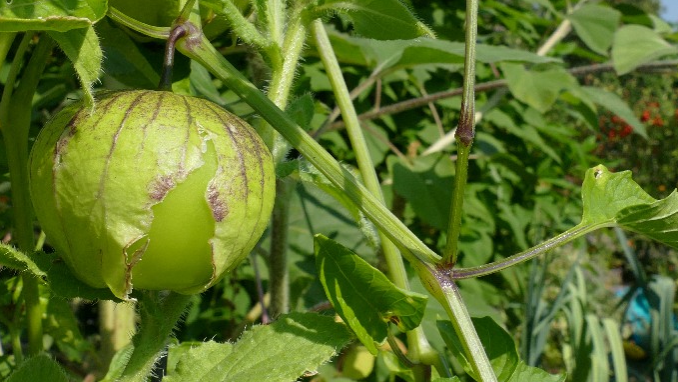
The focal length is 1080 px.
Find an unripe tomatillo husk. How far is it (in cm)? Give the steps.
Pixel: (152, 189)
Edge pixels: (30, 180), (272, 199)
Size in the image = √((272 - 30)² + (199 - 180)²) = 243 px
Physical size ≈ 5.0 cm
Depth = focal length × physical size / size in the image = 1080 × 5.0 / 243 = 22.2 cm
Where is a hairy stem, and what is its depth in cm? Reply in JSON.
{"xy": [468, 57], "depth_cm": 23.7}
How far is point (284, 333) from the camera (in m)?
0.236
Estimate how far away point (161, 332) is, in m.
0.240
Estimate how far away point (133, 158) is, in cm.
22.3
